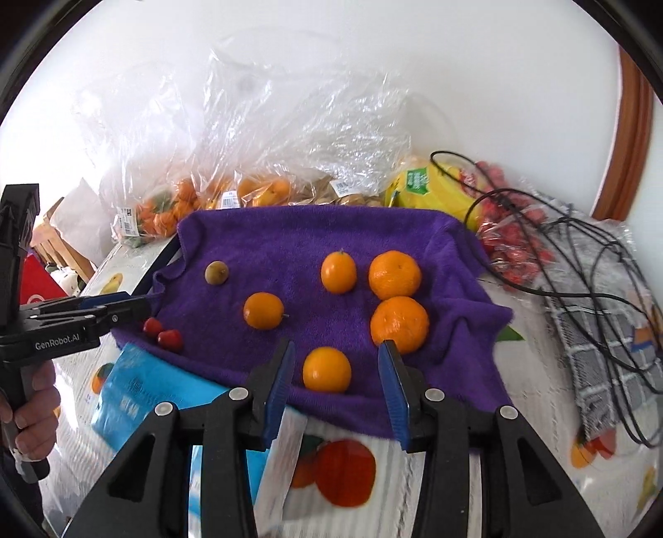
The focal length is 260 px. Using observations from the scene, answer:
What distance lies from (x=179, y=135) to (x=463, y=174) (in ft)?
1.423

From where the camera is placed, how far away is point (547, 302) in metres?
0.191

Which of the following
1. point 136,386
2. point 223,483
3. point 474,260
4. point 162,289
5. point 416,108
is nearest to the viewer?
point 223,483

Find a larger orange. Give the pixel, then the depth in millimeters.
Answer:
(398, 324), 171 millimeters

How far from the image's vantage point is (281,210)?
0.958 feet

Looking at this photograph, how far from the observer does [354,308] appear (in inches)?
8.70

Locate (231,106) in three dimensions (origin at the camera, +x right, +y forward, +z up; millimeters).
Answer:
(-124, 231, 207)

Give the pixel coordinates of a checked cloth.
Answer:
(586, 376)

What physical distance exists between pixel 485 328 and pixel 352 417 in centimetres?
11.3

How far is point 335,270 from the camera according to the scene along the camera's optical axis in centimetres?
21.9

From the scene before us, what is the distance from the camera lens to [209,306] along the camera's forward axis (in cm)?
24.0

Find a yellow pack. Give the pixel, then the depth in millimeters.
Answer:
(431, 190), 270 millimeters

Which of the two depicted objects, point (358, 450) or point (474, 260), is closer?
point (358, 450)

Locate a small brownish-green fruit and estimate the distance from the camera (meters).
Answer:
(216,272), 0.250 meters

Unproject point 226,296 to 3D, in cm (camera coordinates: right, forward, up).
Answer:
(-11.5, 24.8, -1.5)

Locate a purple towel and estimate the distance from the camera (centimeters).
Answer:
[289,231], 30.0 centimeters

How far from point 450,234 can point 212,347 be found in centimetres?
24.6

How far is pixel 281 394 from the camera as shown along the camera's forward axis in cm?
8.5

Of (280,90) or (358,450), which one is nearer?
(358,450)

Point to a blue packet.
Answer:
(140, 385)

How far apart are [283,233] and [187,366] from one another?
7.70 inches

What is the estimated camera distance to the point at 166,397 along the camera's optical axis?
0.394ft

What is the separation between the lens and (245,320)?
0.740 feet
